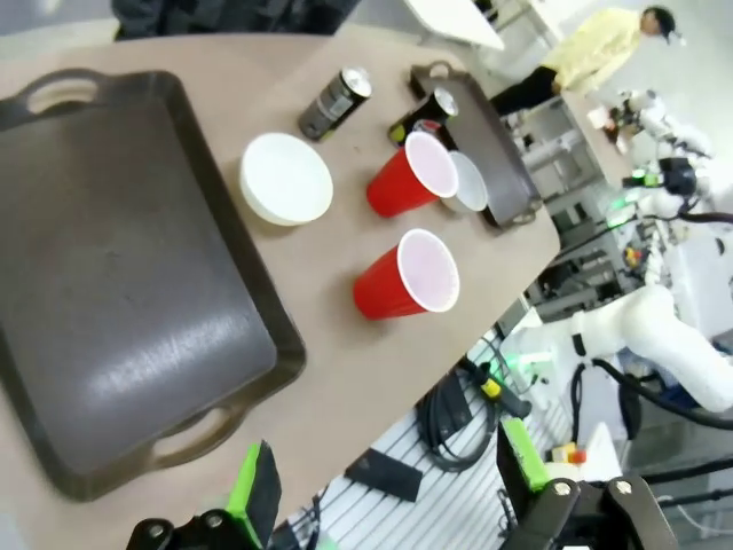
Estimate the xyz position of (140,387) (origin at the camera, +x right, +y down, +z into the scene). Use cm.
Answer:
(-20.5, 9.8, 34.8)

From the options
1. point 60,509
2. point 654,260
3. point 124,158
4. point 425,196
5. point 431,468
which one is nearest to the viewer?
point 60,509

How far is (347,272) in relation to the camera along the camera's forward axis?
0.581m

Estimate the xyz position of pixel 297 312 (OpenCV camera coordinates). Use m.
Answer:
(-0.074, 0.035, 0.505)

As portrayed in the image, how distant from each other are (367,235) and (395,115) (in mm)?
299

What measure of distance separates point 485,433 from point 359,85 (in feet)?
2.458

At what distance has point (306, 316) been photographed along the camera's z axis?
51.4 cm

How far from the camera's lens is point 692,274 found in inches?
91.79

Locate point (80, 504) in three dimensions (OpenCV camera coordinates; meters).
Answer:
(-0.243, 0.194, 0.270)

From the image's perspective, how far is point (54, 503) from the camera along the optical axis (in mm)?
254

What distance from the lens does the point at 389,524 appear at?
2.217ft

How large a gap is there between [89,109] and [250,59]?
0.954 ft

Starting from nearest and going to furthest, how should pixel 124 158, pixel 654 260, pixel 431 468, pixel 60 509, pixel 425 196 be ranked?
1. pixel 60 509
2. pixel 124 158
3. pixel 425 196
4. pixel 431 468
5. pixel 654 260

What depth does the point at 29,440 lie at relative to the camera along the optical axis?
10.12 inches

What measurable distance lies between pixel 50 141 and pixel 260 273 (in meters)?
0.278

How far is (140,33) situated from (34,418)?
56.4cm

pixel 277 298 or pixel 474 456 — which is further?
pixel 474 456

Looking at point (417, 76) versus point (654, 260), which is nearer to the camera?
point (417, 76)

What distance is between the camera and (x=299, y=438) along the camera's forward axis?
455 mm

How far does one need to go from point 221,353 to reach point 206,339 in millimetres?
22

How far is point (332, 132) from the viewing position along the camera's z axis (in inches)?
23.53

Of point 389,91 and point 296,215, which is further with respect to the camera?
point 389,91

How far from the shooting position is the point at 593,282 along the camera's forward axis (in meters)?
3.015
